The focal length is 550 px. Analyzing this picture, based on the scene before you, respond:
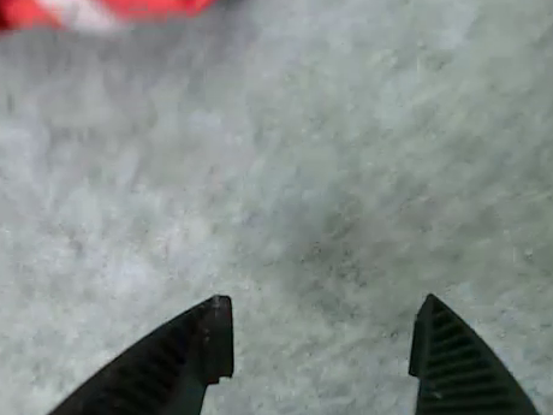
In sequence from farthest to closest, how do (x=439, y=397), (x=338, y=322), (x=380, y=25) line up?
1. (x=338, y=322)
2. (x=380, y=25)
3. (x=439, y=397)

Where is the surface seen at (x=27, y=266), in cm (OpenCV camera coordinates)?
(-6.8, 1.6, 14.7)

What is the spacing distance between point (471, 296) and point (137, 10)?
0.373ft

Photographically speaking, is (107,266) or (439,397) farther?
(107,266)

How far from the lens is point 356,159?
0.140 m

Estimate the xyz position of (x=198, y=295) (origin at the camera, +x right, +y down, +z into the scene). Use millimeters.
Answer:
(-22, 24, 151)

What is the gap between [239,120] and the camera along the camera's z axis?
13.6 centimetres

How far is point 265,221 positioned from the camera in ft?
0.475

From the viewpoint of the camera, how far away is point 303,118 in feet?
0.448

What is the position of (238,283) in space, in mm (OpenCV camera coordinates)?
(-10, 21, 150)

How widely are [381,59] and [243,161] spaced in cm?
4.1

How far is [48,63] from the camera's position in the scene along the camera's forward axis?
0.428ft

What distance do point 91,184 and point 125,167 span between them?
1.0 cm

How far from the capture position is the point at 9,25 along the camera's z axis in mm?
106

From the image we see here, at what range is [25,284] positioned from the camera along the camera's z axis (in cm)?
14.9

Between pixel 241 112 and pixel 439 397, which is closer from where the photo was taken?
pixel 439 397

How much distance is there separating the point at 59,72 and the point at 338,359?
0.108 metres

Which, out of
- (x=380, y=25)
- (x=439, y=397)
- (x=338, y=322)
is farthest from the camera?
(x=338, y=322)

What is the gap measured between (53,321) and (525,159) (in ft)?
0.440

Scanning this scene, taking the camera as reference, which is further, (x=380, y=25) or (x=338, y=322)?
(x=338, y=322)

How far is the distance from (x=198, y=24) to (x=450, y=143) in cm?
6.8

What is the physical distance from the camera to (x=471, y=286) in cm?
15.3

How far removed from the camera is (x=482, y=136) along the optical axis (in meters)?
0.140
